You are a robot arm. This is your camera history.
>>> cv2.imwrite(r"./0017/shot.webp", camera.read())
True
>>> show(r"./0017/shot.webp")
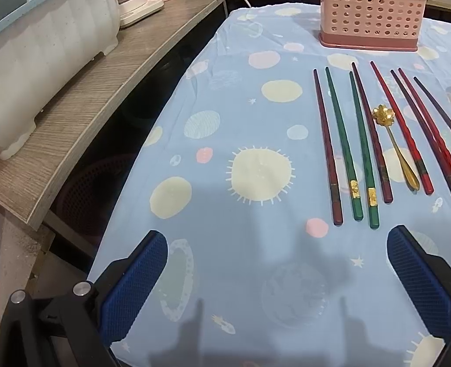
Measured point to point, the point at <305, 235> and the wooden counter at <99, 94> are 33cm apart.
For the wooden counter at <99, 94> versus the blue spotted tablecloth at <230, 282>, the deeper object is the wooden counter.
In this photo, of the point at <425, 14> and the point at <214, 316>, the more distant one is the point at <425, 14>.
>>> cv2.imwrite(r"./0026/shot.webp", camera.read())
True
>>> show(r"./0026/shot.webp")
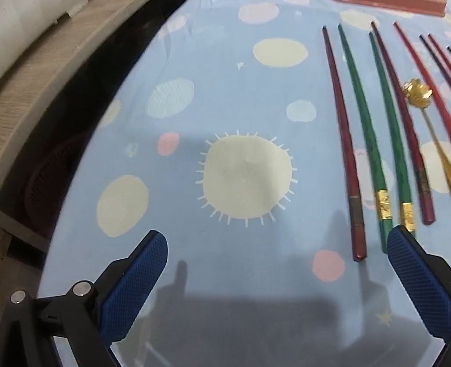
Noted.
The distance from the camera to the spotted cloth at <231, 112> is 21cm.
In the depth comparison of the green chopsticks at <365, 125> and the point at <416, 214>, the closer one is the point at <416, 214>.
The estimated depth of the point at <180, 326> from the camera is 14cm.
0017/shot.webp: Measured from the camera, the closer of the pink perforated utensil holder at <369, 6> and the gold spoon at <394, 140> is the gold spoon.
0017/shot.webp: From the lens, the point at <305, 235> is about 22cm away.
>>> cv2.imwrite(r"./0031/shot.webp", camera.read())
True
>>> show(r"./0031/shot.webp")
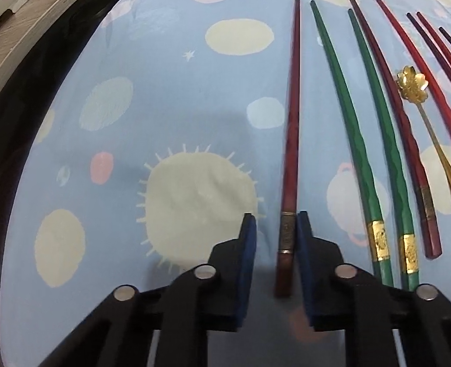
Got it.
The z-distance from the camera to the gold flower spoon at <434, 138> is 13cm.
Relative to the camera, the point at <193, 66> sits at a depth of 18cm.
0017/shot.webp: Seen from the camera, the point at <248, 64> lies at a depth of 38cm.
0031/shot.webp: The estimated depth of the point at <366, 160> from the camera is 13cm.
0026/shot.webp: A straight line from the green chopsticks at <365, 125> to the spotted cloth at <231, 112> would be 11cm long.
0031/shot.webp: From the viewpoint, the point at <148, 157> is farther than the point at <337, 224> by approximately 3cm.
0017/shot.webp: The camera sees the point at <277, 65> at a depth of 37cm.
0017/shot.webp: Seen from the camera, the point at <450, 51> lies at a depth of 33cm.
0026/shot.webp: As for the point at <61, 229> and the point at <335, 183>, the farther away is the point at <61, 229>.
